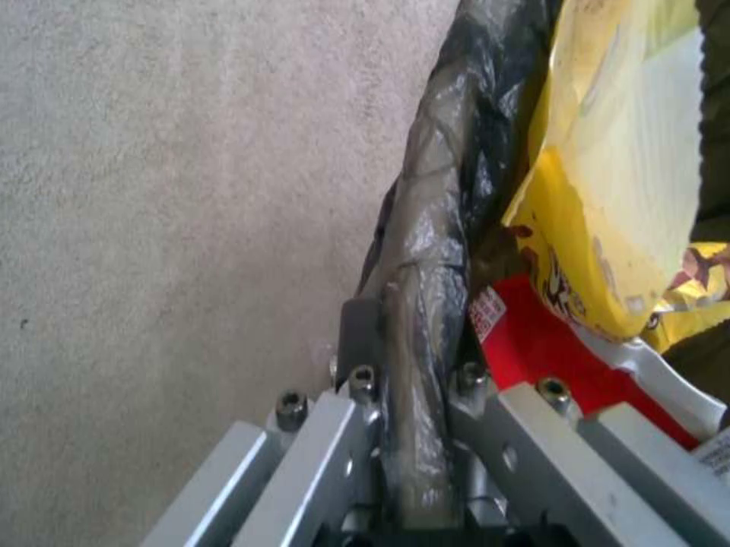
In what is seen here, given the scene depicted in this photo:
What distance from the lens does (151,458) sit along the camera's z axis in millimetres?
301

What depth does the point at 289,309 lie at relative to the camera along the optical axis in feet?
1.154

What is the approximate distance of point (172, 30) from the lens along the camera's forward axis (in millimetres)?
353

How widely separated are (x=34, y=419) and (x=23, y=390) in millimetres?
19

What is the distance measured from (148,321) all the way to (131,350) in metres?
0.022

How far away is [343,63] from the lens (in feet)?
1.319

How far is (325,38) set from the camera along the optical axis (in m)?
0.400

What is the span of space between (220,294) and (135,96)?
157 mm

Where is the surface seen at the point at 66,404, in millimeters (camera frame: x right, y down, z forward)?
(-236, 76, 290)

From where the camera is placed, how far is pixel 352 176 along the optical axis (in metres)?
0.387

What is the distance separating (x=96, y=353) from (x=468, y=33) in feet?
1.071

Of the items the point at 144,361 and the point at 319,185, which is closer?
the point at 144,361

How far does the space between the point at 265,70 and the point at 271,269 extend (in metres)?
0.154

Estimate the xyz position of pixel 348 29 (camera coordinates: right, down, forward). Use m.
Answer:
(-0.018, -0.206, 0.410)

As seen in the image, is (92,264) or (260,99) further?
(260,99)

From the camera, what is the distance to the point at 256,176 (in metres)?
0.359

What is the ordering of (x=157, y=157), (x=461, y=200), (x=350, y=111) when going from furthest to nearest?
(x=350, y=111), (x=157, y=157), (x=461, y=200)

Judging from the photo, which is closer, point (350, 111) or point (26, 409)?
point (26, 409)

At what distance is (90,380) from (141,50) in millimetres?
226

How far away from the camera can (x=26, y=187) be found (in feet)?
0.992

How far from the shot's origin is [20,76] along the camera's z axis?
1.022ft

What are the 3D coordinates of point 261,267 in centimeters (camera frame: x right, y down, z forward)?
(-9.7, -0.7, 34.9)

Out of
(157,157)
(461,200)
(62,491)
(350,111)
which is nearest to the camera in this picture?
(461,200)
